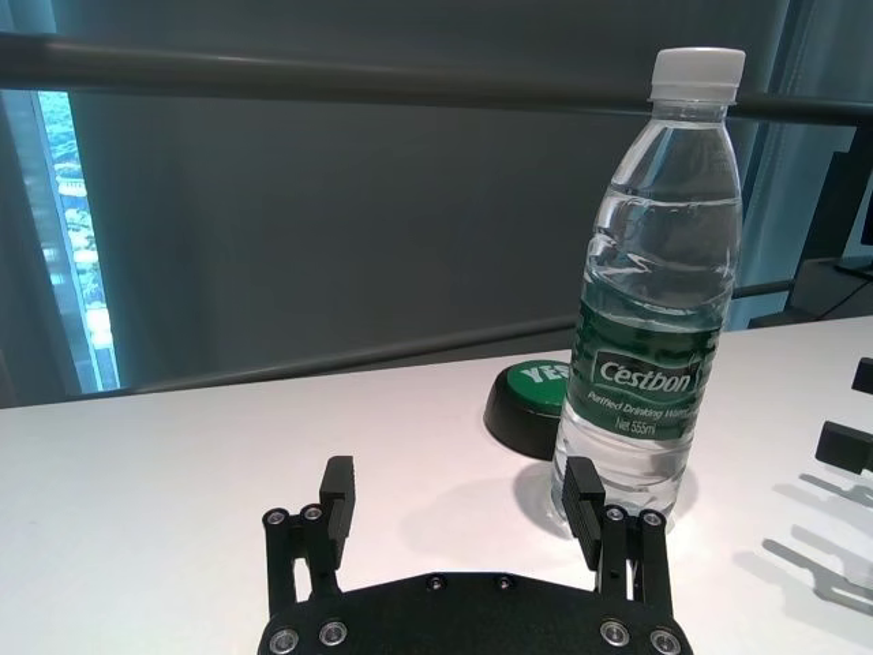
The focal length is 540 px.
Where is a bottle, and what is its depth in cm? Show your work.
Pixel: (664, 242)
Edges: (583, 272), (730, 296)
Span in pixels = √((730 − 583)² + (296 − 272)²) = 149 px
Actual span ≈ 5.7 cm
Distance from the camera = focal length × actual span ÷ span in pixels = 540 × 5.7 ÷ 149 = 20.7 cm
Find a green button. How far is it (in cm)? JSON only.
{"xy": [538, 381], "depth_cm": 34.4}
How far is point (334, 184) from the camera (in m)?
0.78
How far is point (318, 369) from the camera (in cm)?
74.9
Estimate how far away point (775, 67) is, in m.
1.11
